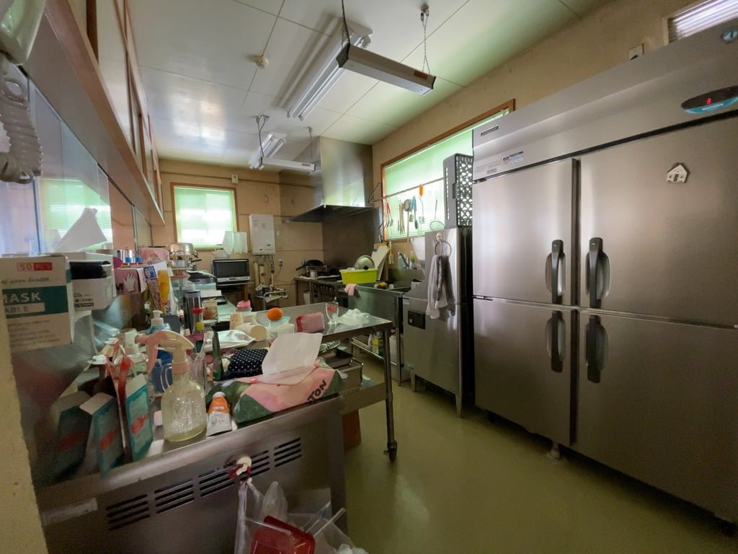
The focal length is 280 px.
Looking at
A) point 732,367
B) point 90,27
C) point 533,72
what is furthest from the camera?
point 533,72

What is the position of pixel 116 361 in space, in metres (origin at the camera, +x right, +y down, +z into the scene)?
(-0.60, 0.20, 0.66)

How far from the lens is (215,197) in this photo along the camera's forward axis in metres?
4.45

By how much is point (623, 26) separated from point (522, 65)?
0.64 meters

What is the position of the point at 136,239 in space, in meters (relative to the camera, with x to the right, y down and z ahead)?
(-2.28, -0.37, 2.74)

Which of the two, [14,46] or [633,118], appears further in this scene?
[633,118]

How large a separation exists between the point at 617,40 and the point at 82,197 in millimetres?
3068

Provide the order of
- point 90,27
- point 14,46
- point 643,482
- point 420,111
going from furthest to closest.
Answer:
point 420,111 > point 643,482 > point 90,27 > point 14,46

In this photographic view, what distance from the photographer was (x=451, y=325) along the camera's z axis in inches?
85.2

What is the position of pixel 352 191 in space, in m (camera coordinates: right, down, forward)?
(-0.22, -1.18, 3.85)

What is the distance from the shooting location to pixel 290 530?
2.17 feet

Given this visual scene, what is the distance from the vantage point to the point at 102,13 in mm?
858

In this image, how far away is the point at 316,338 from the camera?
87 centimetres

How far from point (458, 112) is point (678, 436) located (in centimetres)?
284

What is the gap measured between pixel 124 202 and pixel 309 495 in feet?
8.43

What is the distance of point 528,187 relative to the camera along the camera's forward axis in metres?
1.67

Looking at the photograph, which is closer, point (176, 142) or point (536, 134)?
point (536, 134)

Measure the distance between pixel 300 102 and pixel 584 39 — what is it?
215cm

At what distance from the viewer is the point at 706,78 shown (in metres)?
1.09

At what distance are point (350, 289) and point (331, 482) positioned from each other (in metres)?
2.37

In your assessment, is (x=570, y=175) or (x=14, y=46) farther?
(x=570, y=175)

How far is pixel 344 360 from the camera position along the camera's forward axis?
142 centimetres

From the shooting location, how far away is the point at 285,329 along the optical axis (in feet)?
4.70
